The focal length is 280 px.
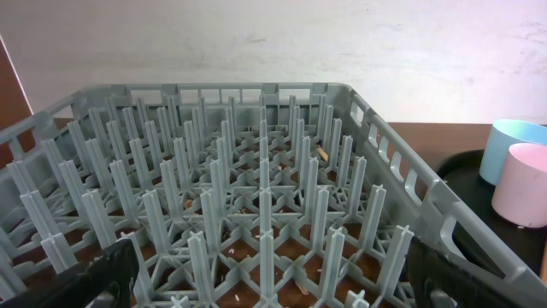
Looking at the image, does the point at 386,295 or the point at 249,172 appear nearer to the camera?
the point at 386,295

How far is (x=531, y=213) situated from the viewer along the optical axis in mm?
329

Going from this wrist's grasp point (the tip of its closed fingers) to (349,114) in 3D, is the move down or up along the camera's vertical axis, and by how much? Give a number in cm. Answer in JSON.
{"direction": "up", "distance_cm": 10.6}

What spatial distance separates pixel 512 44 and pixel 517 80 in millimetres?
82

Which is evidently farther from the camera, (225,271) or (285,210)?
(285,210)

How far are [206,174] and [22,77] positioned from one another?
0.523 metres

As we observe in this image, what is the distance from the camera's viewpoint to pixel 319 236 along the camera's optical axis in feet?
0.909

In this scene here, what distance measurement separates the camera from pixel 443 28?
21.07 inches

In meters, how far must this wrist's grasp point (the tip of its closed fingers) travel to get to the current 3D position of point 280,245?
0.219

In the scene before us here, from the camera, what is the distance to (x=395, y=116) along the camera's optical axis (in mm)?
627

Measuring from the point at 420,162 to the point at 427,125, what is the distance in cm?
39.3

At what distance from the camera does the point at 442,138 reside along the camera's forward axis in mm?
565

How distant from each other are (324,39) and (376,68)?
12.6 cm

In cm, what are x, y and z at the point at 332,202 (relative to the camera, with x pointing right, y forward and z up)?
(7.5, 36.1, -6.1)

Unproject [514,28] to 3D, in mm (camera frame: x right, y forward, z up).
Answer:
(465, 533, 245)

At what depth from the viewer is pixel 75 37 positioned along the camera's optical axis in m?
0.556

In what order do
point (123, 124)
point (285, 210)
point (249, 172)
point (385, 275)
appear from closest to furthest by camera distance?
1. point (385, 275)
2. point (285, 210)
3. point (249, 172)
4. point (123, 124)

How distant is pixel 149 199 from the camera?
0.248 m

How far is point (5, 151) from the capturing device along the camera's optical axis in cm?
34.6

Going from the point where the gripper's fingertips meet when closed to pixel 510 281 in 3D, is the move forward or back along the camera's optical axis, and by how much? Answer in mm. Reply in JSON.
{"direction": "forward", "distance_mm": 85}

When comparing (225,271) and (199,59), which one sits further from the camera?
(199,59)

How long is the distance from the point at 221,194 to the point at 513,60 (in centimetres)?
64.4

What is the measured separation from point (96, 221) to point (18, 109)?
54.4cm

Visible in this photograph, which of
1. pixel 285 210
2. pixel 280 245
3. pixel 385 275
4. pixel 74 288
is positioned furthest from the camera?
pixel 285 210

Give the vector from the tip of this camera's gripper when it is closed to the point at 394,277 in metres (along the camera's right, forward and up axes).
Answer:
(0.105, 0.144, -0.073)

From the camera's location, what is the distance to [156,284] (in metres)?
0.257

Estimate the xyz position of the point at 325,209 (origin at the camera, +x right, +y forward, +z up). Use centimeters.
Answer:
(4.8, 26.5, -5.2)
